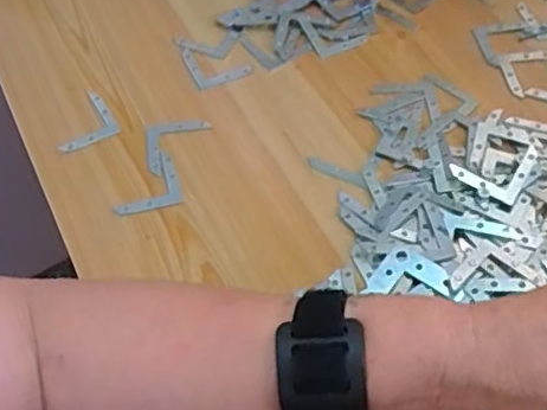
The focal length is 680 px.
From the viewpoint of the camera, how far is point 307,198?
1.369 ft

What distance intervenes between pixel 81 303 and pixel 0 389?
51 mm

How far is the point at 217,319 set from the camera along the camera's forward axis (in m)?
0.289

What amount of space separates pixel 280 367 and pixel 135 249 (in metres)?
0.150

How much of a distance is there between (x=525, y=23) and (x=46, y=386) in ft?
1.406

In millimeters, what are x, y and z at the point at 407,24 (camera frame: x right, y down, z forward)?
(103, -138, 524)

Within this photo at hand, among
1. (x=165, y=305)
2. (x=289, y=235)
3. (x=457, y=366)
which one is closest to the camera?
(x=457, y=366)

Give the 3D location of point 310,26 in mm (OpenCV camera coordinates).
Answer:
(28, -134, 514)

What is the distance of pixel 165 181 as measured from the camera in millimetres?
425

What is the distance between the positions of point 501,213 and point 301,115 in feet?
0.471

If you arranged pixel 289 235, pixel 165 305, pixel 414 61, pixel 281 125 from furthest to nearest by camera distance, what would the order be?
pixel 414 61, pixel 281 125, pixel 289 235, pixel 165 305

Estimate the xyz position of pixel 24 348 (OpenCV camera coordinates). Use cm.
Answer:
(-10.4, 6.0, 28.4)

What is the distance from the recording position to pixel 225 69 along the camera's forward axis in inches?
19.25

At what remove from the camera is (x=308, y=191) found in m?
0.421

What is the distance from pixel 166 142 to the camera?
1.451 ft

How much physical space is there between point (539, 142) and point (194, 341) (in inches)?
10.75

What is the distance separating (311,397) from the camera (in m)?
0.274

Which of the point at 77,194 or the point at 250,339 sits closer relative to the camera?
the point at 250,339

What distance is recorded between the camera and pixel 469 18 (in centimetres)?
52.6

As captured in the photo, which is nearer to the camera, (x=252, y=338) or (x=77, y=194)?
(x=252, y=338)

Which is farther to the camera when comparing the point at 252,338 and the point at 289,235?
the point at 289,235

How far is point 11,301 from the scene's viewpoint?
0.977ft

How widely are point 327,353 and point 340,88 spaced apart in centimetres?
24.6
